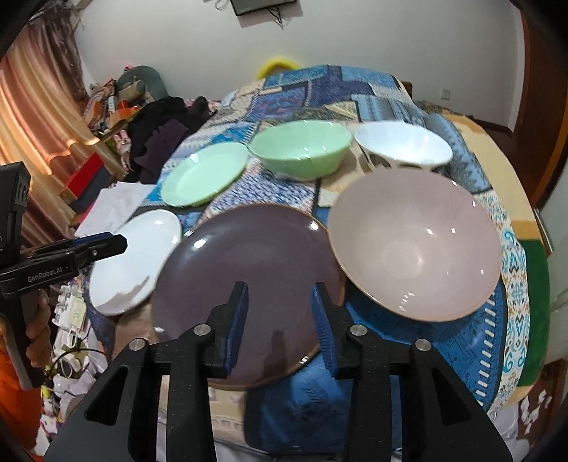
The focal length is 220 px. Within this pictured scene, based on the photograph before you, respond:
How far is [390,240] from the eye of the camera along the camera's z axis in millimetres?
186

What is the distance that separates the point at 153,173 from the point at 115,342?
1.808 feet

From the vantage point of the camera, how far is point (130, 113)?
108.6 centimetres

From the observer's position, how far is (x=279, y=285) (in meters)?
0.180

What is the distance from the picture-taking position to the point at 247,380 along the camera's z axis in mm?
130

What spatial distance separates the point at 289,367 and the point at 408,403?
95 mm

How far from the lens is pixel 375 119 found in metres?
0.382

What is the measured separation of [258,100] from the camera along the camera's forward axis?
64.1 cm

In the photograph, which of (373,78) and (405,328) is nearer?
(405,328)

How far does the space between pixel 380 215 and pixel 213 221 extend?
17.4 centimetres

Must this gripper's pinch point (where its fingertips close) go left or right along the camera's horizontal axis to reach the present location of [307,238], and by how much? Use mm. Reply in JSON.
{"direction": "right", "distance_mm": 25}

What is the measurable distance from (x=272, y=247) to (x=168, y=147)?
0.624 m

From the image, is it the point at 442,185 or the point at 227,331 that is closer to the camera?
the point at 227,331

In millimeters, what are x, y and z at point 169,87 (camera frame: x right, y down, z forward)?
(-835, -1146, 1255)

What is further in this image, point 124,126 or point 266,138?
point 124,126

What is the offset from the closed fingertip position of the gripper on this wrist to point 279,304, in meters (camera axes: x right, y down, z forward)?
(0.000, 0.018, 0.039)

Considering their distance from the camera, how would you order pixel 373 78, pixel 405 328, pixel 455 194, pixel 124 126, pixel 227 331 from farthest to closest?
pixel 124 126 → pixel 373 78 → pixel 455 194 → pixel 405 328 → pixel 227 331

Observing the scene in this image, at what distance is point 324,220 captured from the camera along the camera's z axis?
0.214 metres

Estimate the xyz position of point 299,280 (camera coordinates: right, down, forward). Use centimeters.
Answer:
(1.7, 3.6, 17.5)

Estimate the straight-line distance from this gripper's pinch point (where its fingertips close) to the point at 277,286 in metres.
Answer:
0.051

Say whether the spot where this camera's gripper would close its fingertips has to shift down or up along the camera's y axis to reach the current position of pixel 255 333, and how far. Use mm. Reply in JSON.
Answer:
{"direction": "down", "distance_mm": 38}

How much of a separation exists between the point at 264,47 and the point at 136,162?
1.104 metres

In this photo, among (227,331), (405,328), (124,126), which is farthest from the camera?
(124,126)

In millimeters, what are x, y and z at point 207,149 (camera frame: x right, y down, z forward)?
(-148, -183, 420)

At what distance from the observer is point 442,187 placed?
0.537 ft

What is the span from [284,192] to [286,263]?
10.3 centimetres

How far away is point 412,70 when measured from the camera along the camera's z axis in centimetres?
94.8
